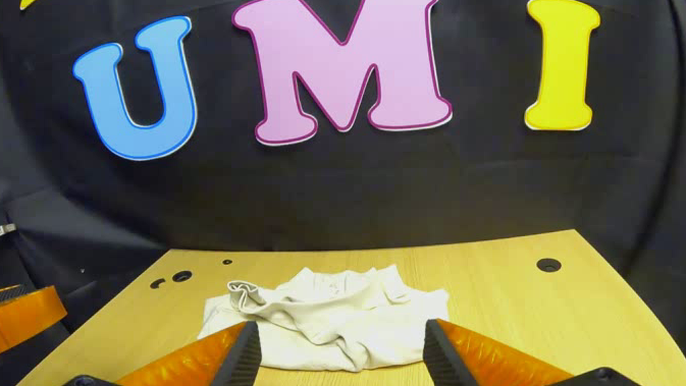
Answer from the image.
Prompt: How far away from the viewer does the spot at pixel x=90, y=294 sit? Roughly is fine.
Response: 27 inches

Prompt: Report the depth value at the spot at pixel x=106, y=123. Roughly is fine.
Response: 21 inches

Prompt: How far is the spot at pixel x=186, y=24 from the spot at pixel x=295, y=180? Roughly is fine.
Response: 16 inches

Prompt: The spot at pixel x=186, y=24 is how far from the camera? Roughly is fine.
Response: 19 inches

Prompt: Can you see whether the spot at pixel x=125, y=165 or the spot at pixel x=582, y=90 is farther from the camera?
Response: the spot at pixel x=125, y=165

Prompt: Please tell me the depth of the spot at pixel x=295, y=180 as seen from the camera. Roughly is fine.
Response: 25 inches

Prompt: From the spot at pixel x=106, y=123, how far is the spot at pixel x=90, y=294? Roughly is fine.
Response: 22 inches

